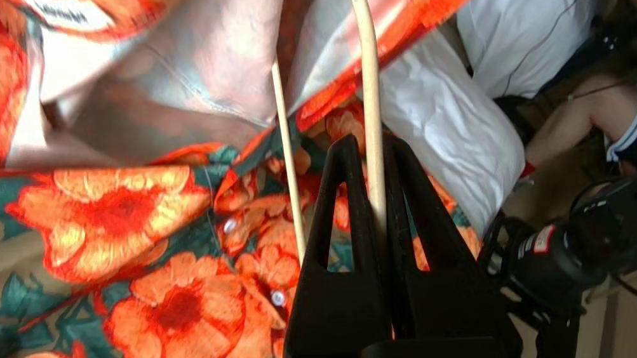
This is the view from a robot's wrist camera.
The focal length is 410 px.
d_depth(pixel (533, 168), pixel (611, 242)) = 1.031 m.
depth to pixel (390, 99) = 0.563 m.
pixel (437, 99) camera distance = 0.603 m.
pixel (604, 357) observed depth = 1.545 m.
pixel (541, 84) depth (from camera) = 1.222 m.
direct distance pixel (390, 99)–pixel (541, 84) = 0.899 m.
